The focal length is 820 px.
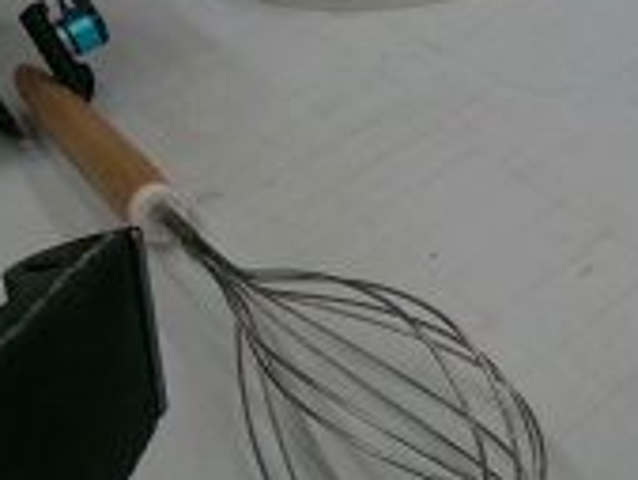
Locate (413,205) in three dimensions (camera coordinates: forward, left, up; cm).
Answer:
(25.6, -3.0, 1.1)

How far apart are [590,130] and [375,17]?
12.3cm

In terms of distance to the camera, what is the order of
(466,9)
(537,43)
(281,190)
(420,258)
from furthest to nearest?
(466,9) → (537,43) → (281,190) → (420,258)

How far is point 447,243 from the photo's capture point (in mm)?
240

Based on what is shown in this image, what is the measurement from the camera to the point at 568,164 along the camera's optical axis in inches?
10.02

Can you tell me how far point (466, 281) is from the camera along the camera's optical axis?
228 mm

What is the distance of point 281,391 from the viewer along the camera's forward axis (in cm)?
21.2

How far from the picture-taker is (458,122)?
0.283m

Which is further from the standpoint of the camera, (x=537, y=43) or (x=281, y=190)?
(x=537, y=43)

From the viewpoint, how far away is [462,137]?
27.6 cm

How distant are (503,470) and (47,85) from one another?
22.4cm

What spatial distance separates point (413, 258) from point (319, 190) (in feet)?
0.153

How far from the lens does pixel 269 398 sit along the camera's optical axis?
21.4cm

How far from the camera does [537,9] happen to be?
329mm

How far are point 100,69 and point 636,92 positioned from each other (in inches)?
8.55

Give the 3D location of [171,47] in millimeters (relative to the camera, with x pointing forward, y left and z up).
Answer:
(361, 60, 82)

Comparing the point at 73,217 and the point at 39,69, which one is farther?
the point at 39,69

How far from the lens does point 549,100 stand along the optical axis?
0.282m

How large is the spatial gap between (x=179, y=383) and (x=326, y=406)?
4.1 cm

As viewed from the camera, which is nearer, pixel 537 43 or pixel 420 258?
pixel 420 258

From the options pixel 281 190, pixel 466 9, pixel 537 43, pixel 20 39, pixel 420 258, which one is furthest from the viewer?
pixel 20 39

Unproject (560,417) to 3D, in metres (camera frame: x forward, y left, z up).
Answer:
(0.189, -0.058, -0.042)

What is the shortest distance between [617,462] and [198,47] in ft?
0.824
